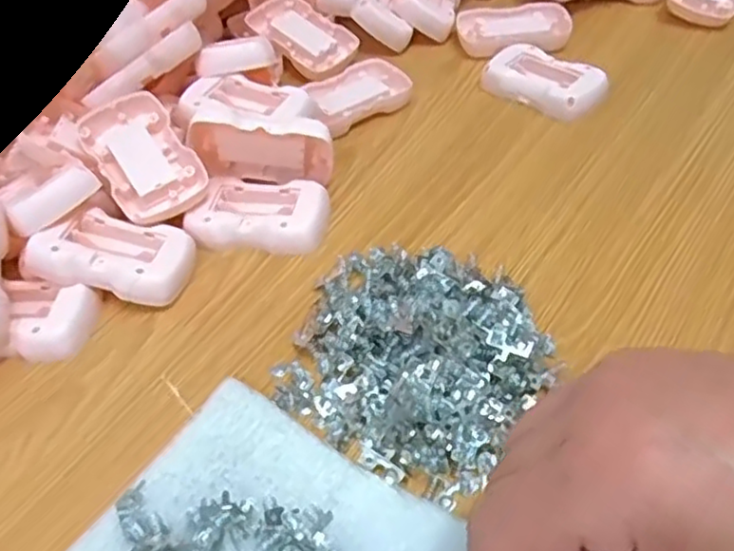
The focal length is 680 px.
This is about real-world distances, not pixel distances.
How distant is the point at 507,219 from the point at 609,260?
0.226ft

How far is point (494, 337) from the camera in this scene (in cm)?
32.6

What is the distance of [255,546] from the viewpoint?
272 mm

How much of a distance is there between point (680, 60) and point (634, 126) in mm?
107

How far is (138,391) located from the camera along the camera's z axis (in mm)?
349

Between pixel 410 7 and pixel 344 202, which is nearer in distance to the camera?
pixel 344 202

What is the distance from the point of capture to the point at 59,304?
374 mm

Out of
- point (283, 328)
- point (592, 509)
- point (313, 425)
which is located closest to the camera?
point (592, 509)

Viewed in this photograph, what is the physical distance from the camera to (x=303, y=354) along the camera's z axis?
1.156 feet

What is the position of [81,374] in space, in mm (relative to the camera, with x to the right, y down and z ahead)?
(-151, 52, 360)

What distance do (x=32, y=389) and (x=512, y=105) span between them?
0.363 metres

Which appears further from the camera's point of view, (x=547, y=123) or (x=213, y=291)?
(x=547, y=123)

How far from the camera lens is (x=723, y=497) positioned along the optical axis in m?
0.156

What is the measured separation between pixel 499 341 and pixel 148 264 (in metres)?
0.197

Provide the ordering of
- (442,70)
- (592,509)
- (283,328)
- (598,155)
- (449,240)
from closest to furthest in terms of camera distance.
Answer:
(592,509) < (283,328) < (449,240) < (598,155) < (442,70)

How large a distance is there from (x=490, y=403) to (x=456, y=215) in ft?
0.506

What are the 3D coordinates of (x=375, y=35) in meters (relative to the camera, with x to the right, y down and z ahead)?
(0.007, -0.195, 0.553)

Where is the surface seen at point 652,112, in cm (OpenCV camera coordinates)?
(20.5, -11.7, 48.6)

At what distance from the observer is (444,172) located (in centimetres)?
46.1

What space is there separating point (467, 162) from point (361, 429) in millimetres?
223

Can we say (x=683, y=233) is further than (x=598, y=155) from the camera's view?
No

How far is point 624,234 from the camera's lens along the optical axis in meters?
0.402

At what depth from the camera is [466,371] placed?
0.315 metres
